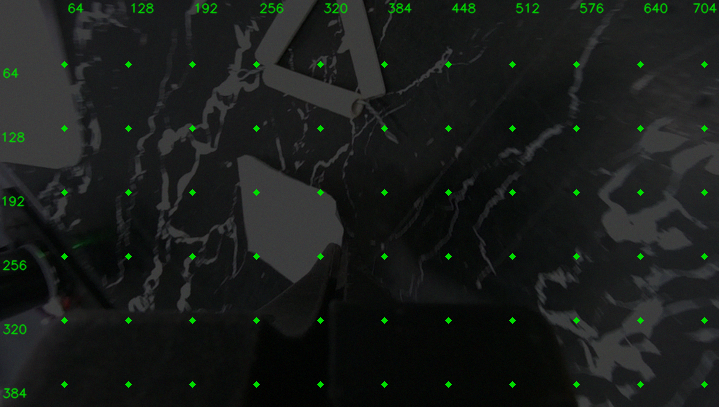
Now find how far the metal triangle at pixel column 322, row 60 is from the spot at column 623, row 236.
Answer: Approx. 5.6 inches
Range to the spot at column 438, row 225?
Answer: Approx. 6.4 inches
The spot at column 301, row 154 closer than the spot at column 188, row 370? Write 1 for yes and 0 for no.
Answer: 0
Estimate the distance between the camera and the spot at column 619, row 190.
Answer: Approx. 5.0 inches
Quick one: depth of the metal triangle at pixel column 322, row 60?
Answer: Approx. 6.7 inches
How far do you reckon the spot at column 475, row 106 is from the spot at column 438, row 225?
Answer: Approx. 2.1 inches
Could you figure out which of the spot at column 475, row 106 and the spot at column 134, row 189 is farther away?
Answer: The spot at column 134, row 189
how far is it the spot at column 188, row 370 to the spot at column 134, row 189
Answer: Approx. 11.4 inches
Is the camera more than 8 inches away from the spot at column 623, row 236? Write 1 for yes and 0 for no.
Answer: 0
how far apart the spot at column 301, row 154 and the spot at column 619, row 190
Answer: Approx. 5.4 inches
